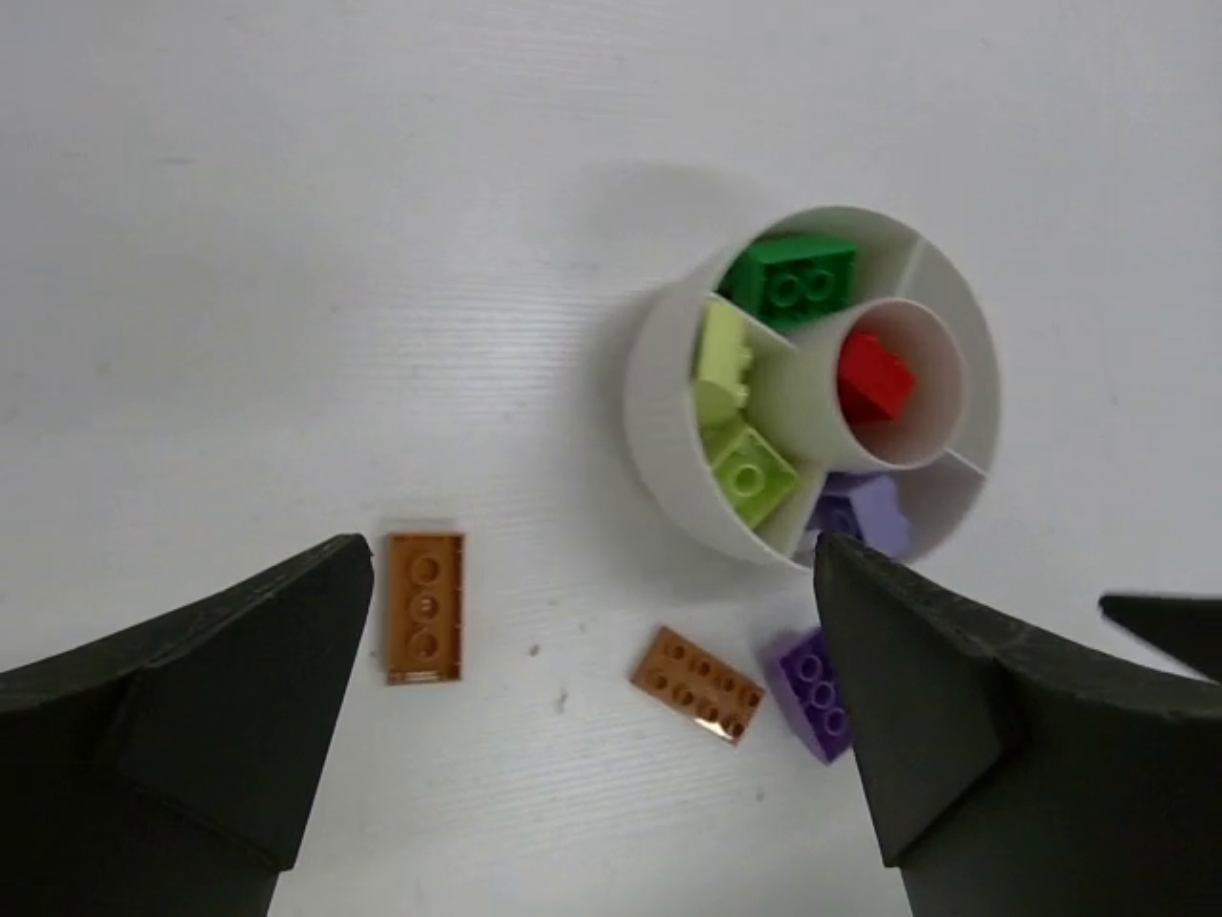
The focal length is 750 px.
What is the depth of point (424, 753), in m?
0.325
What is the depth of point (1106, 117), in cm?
47.8
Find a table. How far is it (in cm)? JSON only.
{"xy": [285, 232], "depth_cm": 31.1}
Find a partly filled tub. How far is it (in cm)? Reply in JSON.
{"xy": [659, 411], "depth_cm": 28.7}
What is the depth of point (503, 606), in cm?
33.8
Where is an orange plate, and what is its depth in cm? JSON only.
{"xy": [424, 608], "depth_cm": 32.1}
